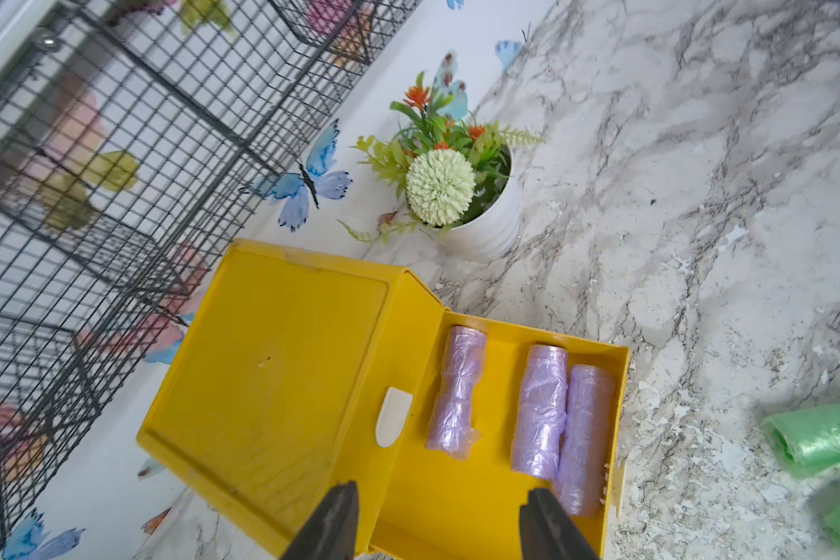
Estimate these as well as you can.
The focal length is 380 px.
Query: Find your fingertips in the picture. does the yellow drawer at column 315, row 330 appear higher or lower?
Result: Higher.
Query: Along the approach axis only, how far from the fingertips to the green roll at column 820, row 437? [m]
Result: 0.144 meters.
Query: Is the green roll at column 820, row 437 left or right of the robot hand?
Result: Right.
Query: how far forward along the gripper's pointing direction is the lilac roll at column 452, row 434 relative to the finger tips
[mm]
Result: 169 millimeters.
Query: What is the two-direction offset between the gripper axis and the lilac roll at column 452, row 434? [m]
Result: 0.016 meters right; 0.158 meters down.
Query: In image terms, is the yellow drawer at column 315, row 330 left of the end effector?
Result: Yes.
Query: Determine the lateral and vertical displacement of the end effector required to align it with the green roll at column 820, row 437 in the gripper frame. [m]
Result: 0.295 meters right; 0.135 meters down.
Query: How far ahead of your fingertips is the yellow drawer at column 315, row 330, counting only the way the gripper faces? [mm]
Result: 166 millimeters.
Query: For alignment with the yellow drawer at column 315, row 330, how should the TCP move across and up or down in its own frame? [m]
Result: 0.085 meters left; 0.059 meters down.
